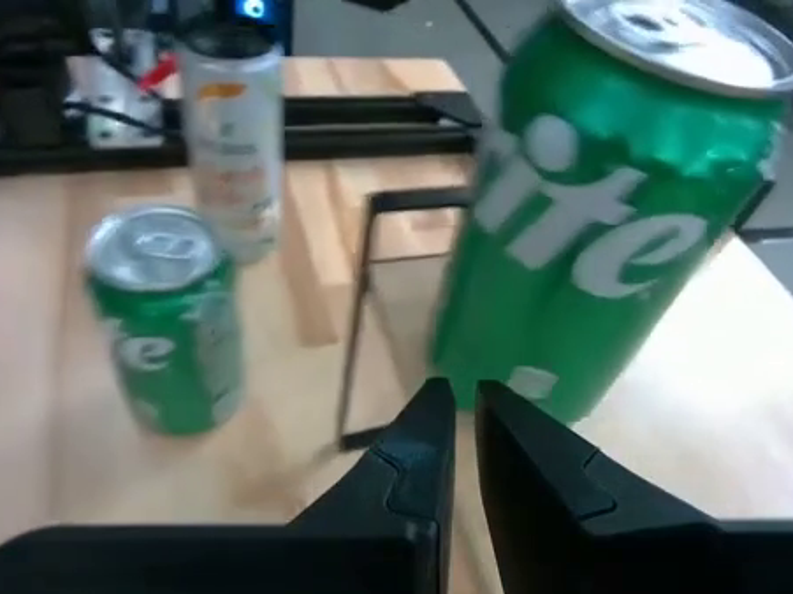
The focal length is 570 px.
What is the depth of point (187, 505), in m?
0.299
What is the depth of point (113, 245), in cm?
24.7
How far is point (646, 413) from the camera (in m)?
0.209
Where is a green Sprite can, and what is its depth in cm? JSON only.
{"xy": [646, 85], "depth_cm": 11.2}
